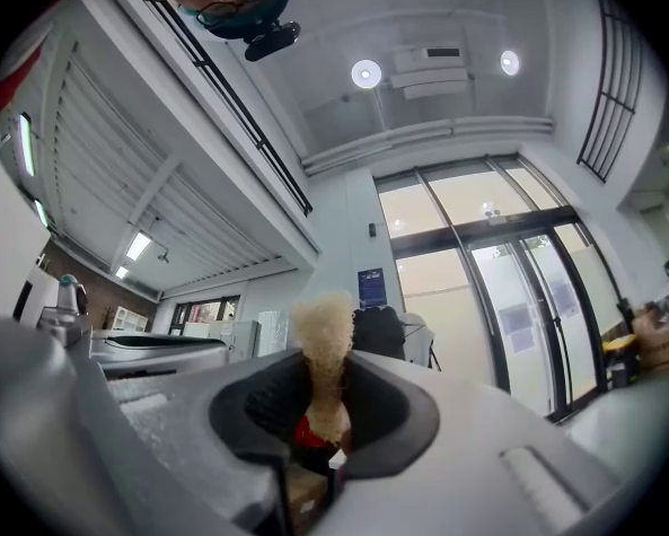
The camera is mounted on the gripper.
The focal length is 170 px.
[request] The sponge at (322, 344) — depth in m? Return JSON.
[reply] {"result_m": 0.08}
[request] Which one is closer to the lens, pixel (388, 142) or pixel (469, 295), in this image? Return JSON.
[reply] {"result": "pixel (469, 295)"}
[request] What is the distance between the camera and pixel (222, 142) in m? Return JSON.
[reply] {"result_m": 1.10}
[request] Estimate the distance from the camera to pixel (414, 266). Report lengths in m. Return JSON.
[reply] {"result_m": 2.27}
[request] From where this photo was taken, how far away is pixel (197, 243) in m? Return JSON.
[reply] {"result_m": 2.28}
[request] Report the depth value at pixel (311, 230). Report lengths in m. Return JSON.
[reply] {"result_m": 2.30}
[request] distance camera pixel (369, 228)
Report lengths in m. Return JSON.
[reply] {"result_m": 2.30}
